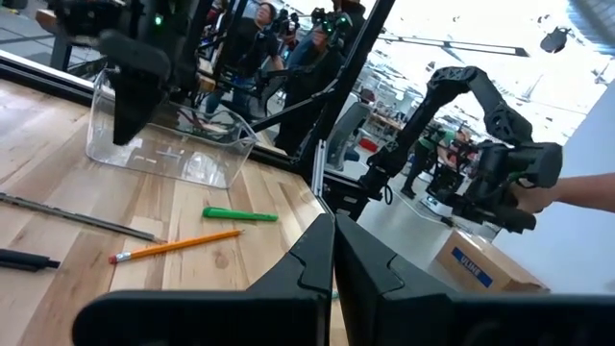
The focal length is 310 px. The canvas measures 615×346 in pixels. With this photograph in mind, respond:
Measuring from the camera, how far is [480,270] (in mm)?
2790

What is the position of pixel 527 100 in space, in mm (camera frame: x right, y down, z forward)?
(2647, -911, 3749)

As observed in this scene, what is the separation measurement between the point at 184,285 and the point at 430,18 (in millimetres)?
4818

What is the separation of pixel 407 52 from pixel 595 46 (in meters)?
2.01

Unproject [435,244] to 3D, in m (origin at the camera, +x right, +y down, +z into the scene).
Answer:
(1.457, 0.800, 3.582)

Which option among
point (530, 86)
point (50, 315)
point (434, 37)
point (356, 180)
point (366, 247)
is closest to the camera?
point (366, 247)

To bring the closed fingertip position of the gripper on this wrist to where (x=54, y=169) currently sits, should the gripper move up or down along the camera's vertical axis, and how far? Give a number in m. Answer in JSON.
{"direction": "up", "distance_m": 0.026}

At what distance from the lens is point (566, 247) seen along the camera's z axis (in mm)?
2699

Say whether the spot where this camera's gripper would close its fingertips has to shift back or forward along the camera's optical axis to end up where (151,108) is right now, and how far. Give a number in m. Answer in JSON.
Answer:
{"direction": "forward", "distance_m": 0.201}

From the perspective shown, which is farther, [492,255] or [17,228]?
[492,255]

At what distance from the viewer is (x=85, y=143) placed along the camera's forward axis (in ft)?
1.60

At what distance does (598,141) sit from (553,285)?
1.32 m

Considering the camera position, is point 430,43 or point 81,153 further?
point 430,43

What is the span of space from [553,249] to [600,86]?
6.304ft

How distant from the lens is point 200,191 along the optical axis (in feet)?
1.72

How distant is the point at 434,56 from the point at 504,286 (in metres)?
3.07

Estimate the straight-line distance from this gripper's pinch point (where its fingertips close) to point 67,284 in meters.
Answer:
0.28

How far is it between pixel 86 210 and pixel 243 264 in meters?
0.19

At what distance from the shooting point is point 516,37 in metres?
3.71

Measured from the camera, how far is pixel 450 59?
4.17 m

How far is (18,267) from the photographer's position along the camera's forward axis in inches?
10.31

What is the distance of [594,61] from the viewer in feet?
10.91

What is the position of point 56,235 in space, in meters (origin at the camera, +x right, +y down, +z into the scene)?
(-0.254, 0.061, 0.308)

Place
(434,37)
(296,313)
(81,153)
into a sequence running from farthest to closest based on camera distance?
(434,37) > (81,153) > (296,313)

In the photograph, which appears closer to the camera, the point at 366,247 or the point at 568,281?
the point at 366,247

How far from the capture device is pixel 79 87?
65.4 centimetres

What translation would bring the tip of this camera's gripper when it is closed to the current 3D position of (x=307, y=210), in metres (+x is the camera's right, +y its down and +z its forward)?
(-0.014, 0.056, 0.548)
